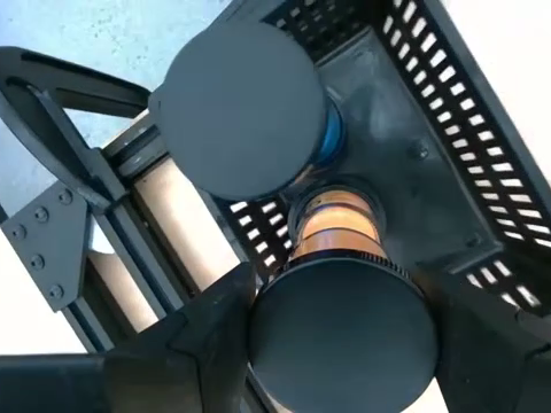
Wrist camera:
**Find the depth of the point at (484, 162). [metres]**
About 0.152m.

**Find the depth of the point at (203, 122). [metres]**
About 0.103m.

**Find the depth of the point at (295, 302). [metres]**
About 0.084m.

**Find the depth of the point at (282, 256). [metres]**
About 0.187m.

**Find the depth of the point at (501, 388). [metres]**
About 0.063m.

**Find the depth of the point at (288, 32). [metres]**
About 0.156m.

